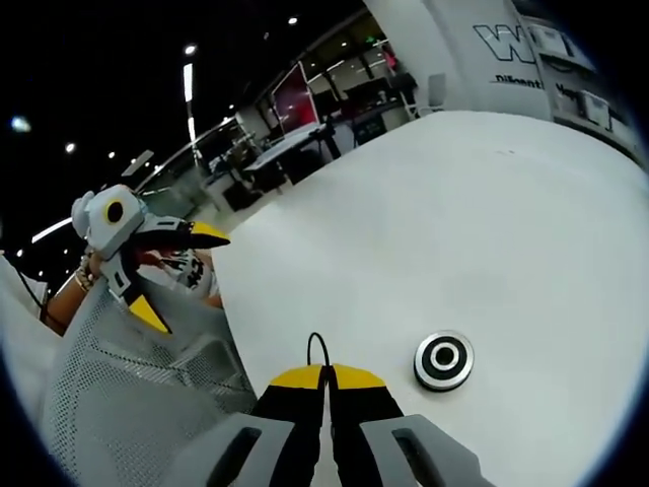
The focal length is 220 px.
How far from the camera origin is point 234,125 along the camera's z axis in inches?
151.14

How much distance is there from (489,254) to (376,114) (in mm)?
2160

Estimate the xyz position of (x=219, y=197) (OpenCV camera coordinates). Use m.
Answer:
(-1.915, -1.076, 3.373)

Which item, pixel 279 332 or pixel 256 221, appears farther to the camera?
pixel 256 221

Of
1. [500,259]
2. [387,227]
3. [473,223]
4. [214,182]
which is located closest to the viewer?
[500,259]

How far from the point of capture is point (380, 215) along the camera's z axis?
0.293 meters

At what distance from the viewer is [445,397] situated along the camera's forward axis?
0.350 feet

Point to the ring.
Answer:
[312, 348]

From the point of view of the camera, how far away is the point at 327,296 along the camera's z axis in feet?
0.731

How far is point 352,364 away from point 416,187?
0.283 m

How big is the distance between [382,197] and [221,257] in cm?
34.5

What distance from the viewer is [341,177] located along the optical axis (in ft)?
1.570

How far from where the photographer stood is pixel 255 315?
24.7 cm

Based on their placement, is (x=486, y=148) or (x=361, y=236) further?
(x=486, y=148)

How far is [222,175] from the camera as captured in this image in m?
3.276

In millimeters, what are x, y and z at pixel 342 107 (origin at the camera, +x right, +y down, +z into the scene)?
(189, -1891, 2206)

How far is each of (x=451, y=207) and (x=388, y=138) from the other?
49.3 centimetres

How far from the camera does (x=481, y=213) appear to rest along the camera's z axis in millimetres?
212
